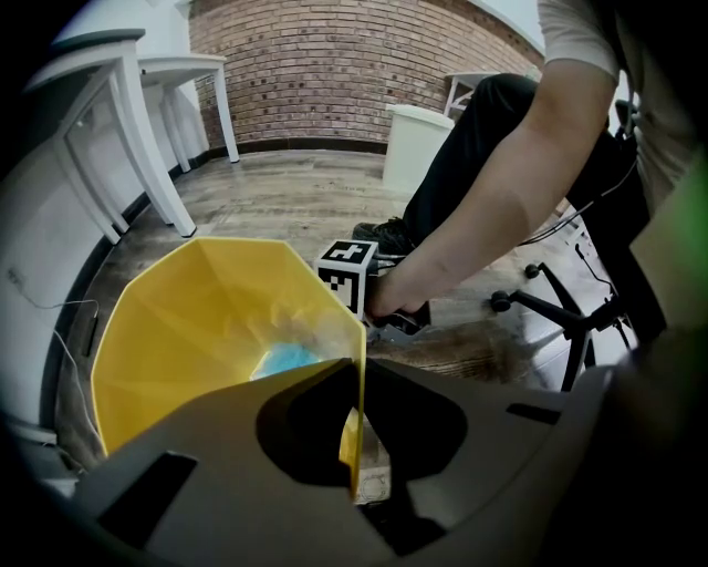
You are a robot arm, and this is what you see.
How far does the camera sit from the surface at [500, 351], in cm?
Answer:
Approx. 38.0 cm.
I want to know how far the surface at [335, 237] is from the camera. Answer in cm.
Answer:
Approx. 54.7 cm.
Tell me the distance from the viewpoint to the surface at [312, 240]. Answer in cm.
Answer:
Approx. 52.8 cm.
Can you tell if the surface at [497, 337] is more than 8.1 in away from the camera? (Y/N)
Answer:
Y.
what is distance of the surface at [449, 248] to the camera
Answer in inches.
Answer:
Approx. 6.3 in.
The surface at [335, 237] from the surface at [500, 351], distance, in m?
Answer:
Approx. 0.633 m.
